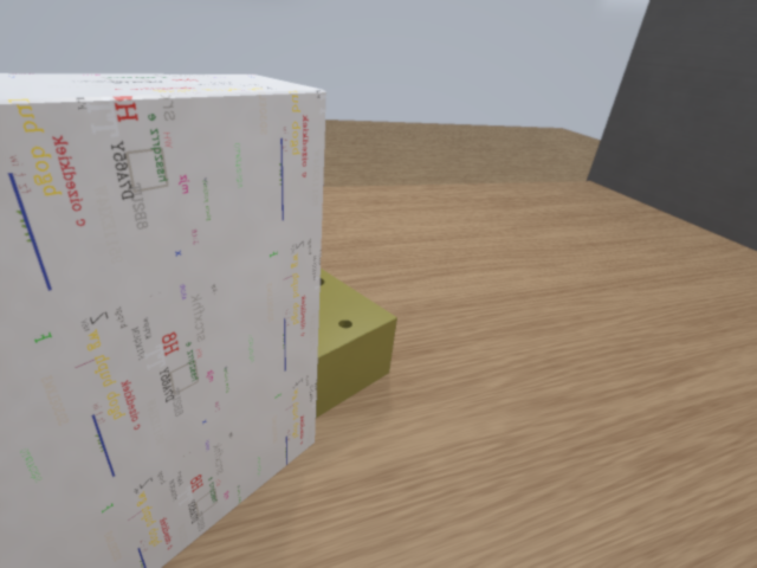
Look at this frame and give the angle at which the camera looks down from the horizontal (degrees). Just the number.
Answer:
30
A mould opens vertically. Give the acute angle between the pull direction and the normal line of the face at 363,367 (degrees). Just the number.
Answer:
90
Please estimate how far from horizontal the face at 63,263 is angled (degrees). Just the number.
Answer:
90
